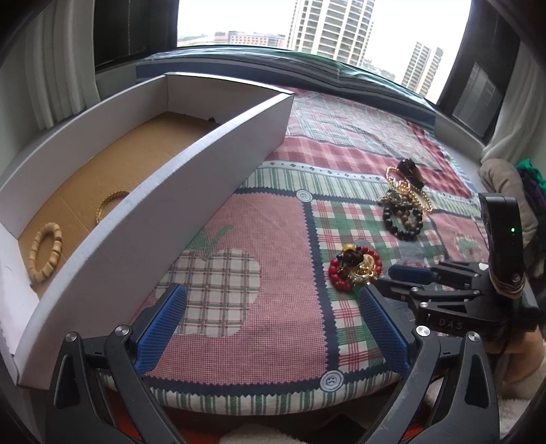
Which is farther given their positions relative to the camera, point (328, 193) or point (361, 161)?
point (361, 161)

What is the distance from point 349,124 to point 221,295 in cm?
51.4

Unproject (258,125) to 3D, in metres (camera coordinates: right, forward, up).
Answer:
(-0.016, 0.245, 0.128)

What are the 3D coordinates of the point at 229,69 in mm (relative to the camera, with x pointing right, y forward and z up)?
(-133, 529, 503)

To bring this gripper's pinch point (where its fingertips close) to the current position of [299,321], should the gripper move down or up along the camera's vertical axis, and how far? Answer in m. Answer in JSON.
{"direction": "down", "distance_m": 0.054}

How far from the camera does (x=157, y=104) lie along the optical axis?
37.0 centimetres

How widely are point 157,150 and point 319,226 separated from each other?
0.966 ft

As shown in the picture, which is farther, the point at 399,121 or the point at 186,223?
the point at 399,121

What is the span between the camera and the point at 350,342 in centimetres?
17.1

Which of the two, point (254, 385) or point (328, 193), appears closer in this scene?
point (254, 385)

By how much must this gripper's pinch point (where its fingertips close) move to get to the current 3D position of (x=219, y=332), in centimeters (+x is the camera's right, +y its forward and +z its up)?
(-4.6, 3.6, -5.9)

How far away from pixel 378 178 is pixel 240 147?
265mm

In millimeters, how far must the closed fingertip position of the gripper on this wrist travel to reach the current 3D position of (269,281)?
81

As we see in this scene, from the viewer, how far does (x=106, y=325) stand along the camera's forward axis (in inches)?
4.75

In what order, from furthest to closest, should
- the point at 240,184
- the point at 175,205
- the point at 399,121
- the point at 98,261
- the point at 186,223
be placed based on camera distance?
the point at 399,121 → the point at 240,184 → the point at 186,223 → the point at 175,205 → the point at 98,261

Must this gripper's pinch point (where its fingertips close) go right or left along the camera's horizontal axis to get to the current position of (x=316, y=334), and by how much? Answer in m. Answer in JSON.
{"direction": "right", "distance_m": 0.043}

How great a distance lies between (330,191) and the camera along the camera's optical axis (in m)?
0.31

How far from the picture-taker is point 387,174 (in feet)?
1.21

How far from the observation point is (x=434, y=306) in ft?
0.37

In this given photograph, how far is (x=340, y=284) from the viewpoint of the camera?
0.705 feet

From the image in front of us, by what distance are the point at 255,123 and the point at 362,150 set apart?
29.0 centimetres

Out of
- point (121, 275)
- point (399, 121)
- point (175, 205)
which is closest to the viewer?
point (121, 275)

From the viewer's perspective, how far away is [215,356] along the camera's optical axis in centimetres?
15.4

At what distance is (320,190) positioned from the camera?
1.008ft

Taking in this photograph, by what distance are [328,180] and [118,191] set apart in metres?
0.32

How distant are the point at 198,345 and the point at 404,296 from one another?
0.19 m

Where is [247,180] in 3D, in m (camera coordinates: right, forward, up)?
(-0.034, 0.297, 0.067)
